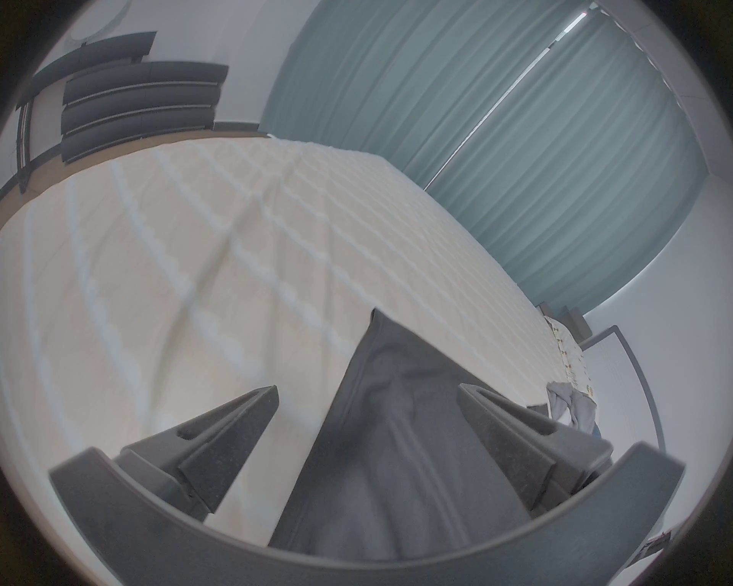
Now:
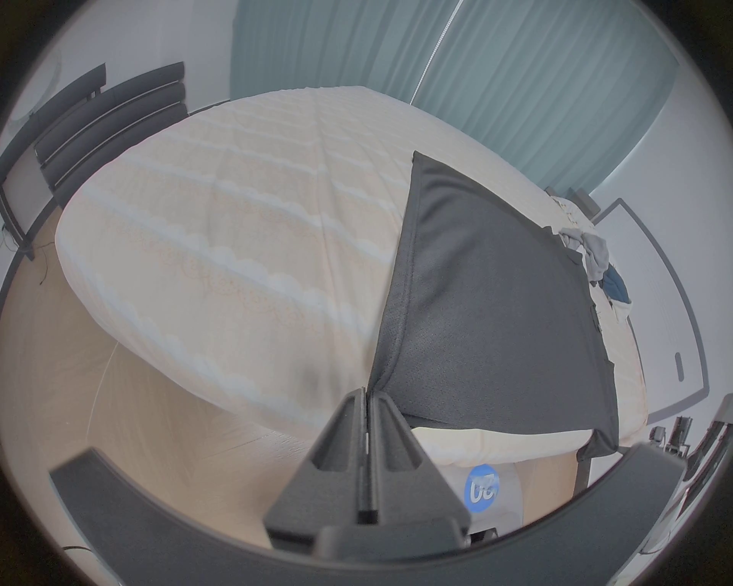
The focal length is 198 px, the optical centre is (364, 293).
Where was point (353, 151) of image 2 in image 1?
[254, 313]
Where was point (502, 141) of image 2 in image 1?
[509, 250]
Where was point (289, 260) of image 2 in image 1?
out of view
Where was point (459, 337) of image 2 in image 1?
out of view
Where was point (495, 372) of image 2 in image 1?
out of view
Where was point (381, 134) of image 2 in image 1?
[348, 252]
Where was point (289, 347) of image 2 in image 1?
out of view
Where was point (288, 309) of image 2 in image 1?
out of view
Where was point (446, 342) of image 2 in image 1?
out of view
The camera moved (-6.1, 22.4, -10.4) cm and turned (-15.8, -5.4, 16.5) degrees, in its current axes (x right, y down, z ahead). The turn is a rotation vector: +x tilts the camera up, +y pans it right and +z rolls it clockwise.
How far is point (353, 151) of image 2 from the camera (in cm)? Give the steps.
In image 1: (254, 313)
Lens distortion: too large to triangulate
Depth: about 27.4 cm
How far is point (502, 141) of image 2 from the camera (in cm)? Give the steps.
In image 1: (509, 250)
Lens distortion: too large to triangulate
Depth: about 105.1 cm
